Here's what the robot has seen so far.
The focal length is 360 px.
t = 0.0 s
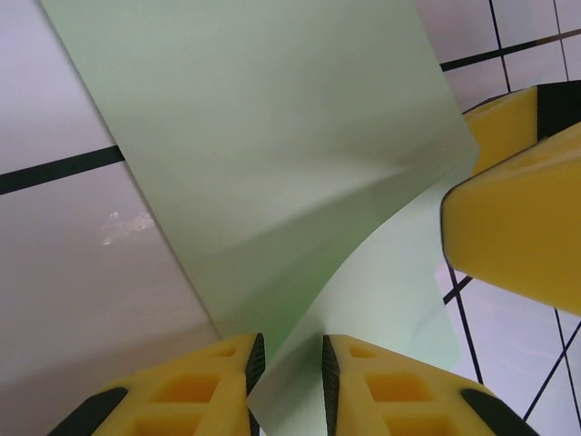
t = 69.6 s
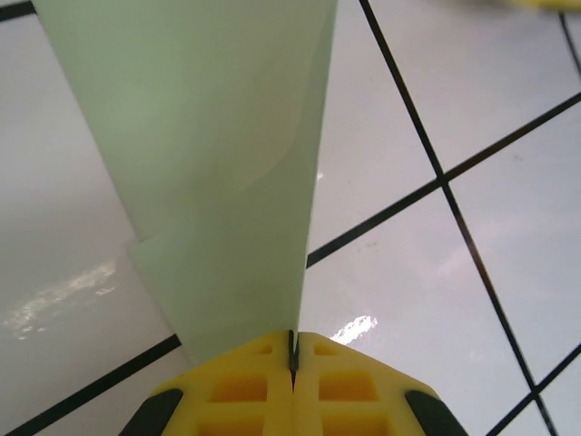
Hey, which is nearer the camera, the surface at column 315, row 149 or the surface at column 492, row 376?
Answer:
Looks like the surface at column 315, row 149.
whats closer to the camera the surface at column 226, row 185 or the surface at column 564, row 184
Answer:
The surface at column 226, row 185 is closest.
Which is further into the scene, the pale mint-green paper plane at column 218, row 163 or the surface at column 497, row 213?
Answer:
The surface at column 497, row 213 sits farther back.
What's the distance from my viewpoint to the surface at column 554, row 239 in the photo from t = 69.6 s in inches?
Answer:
Looks like 6.3 inches.
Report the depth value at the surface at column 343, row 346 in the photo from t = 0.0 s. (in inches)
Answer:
The camera is 3.2 inches from the surface at column 343, row 346 in the photo from t = 0.0 s.
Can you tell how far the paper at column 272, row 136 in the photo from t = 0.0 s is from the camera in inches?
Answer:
Estimated at 4.5 inches.
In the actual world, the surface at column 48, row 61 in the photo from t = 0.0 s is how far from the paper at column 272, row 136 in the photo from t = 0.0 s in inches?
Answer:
I get 2.4 inches.
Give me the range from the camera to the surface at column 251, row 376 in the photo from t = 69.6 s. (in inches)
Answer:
Around 2.7 inches.
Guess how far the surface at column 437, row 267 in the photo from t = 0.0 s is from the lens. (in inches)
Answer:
Its depth is about 6.3 inches.
